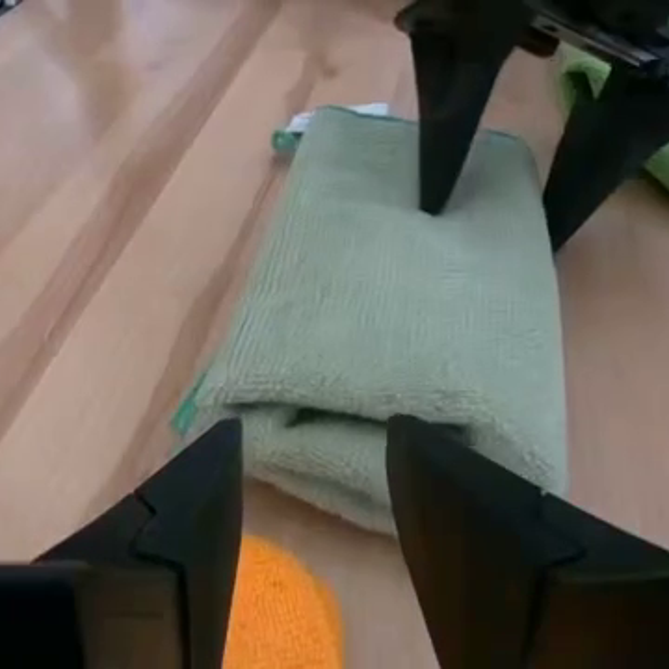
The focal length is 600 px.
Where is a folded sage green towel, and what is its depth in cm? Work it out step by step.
Position in the image: (404, 318)
Edge pixels: (258, 260), (563, 381)
Apparent size = sqrt((563 - 258)^2 + (381 - 260)^2) = 328 px
Physical size: about 10.0 cm
Distance from the camera = focal length * physical size / apparent size = 600 * 10.0 / 328 = 18.3 cm
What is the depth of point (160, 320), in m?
0.22
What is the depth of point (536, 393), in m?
0.17
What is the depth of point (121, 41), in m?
0.39
